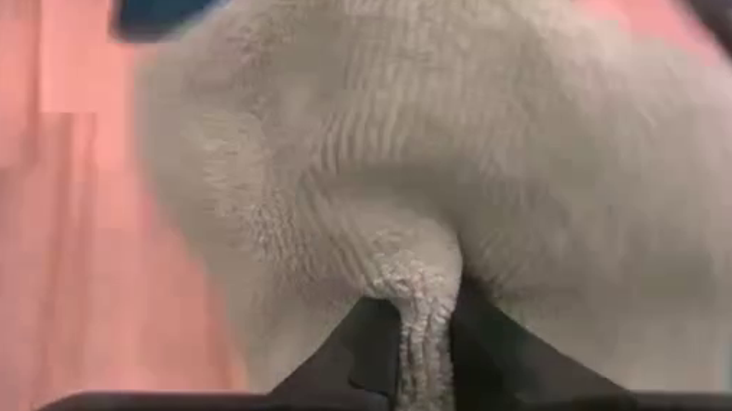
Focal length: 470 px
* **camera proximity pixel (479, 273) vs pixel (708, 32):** pixel (479, 273)
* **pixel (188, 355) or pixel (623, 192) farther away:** pixel (188, 355)
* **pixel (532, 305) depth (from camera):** 10 cm
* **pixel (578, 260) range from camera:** 10 cm
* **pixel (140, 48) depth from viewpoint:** 33 cm
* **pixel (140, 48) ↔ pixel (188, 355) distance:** 22 cm
